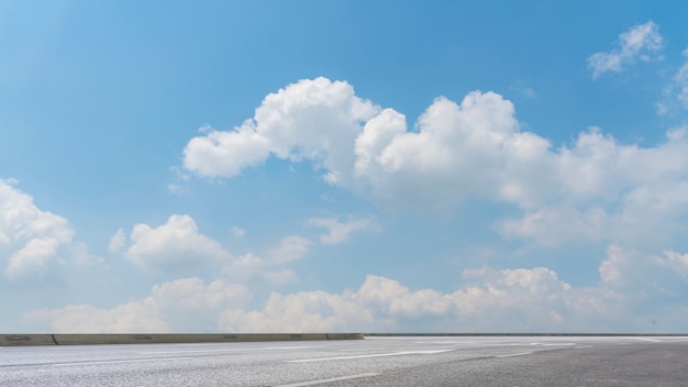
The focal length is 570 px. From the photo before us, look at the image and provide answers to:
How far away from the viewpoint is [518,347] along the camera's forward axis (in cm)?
1823

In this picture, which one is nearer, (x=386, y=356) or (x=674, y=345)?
(x=386, y=356)

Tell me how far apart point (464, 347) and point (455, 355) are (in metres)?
4.91

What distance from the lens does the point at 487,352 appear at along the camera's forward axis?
14617mm

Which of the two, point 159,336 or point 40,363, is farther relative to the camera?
point 159,336

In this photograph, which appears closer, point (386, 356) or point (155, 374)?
point (155, 374)

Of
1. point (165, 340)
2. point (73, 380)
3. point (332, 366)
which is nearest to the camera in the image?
point (73, 380)

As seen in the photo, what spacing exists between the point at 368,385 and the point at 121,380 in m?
3.13

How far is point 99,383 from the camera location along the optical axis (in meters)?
6.89

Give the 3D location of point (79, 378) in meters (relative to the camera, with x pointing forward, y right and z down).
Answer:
(7.36, -3.44, 2.41)

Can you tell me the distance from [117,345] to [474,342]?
49.7 feet

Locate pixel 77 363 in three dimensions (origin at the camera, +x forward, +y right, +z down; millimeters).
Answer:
(10070, -4746, 3023)

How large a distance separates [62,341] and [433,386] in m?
22.7

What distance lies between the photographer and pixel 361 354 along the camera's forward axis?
13.0 metres

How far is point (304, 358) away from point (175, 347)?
9.11m

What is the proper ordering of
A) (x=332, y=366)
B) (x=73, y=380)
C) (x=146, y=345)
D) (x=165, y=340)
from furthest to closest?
(x=165, y=340) > (x=146, y=345) > (x=332, y=366) > (x=73, y=380)

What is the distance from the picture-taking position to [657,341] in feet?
104

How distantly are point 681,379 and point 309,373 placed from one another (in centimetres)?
550

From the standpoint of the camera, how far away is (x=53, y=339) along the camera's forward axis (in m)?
24.5

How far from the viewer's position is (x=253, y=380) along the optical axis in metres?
7.08

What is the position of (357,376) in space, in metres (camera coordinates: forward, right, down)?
(7.76, 0.19, 2.51)

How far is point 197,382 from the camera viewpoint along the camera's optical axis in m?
7.10

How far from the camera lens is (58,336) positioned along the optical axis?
81.4ft
